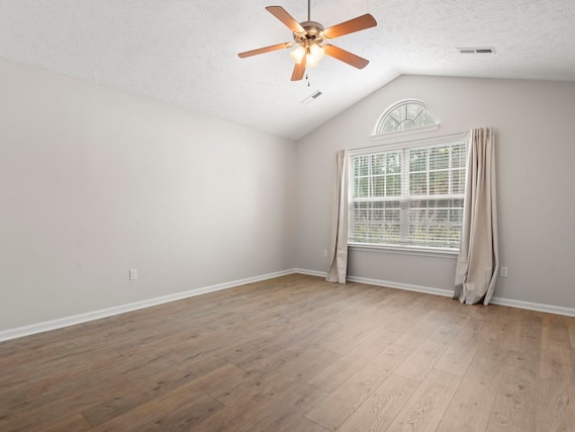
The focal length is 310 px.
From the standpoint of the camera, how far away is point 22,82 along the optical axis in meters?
2.95

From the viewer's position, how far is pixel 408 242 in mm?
4715

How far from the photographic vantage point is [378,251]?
4976 mm

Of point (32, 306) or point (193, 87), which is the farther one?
point (193, 87)

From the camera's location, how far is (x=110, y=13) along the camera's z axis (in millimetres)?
2620

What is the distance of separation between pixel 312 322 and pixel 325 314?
0.32 metres

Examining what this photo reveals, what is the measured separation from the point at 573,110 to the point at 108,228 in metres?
5.38

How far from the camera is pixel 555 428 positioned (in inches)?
63.8

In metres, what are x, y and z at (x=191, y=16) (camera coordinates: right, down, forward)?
(-0.86, -1.80, 2.81)

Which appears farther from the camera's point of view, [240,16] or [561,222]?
[561,222]

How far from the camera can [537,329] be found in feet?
10.0

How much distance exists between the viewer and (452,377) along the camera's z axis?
2145mm

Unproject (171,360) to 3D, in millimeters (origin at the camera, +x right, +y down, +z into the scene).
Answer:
(-900, 1121, 2414)

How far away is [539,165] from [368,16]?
2.98m

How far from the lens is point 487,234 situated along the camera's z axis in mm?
3902

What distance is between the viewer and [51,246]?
3096 millimetres

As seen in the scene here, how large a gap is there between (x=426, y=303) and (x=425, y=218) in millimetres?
1261

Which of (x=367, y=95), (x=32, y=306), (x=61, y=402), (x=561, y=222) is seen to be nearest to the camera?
(x=61, y=402)

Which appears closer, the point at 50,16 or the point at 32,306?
the point at 50,16

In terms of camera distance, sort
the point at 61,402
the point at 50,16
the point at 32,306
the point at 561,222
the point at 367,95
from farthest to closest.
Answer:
the point at 367,95
the point at 561,222
the point at 32,306
the point at 50,16
the point at 61,402

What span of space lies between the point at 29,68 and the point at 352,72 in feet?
11.8

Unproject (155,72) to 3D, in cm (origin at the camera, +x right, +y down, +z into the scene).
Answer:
(-146, -159, 345)

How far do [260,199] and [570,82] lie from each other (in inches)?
169
